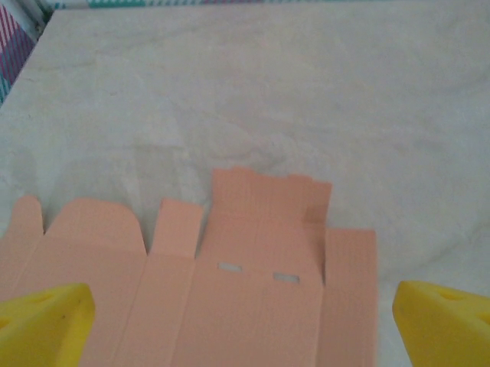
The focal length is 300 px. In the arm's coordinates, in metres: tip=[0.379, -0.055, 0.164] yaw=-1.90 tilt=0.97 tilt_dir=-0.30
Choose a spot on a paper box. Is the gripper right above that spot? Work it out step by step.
Paper box: pixel (253, 290)
Where the gripper would land: (253, 330)
Offset right in the image ≈ 0.001 m
Offset up in the image ≈ 0.028 m
Image right, in the arm's axes = (cos(yaw), sin(yaw)) = (cos(-1.90), sin(-1.90)) = (-0.323, -0.946)
Image up, in the arm's axes = (-sin(yaw), cos(yaw)) = (0.946, -0.323)
Move = offset right · image right + offset up · image up = 0.001 · (-0.323, -0.946) + 0.028 · (0.946, -0.323) = (0.026, -0.010) m
Target = tip + move = (0.379, -0.055) + (0.026, -0.010) = (0.405, -0.065) m
Distance to move = √(0.026² + (-0.010)²) = 0.028 m
Lined up (within 0.02 m)? 0.028 ≥ 0.02, so no
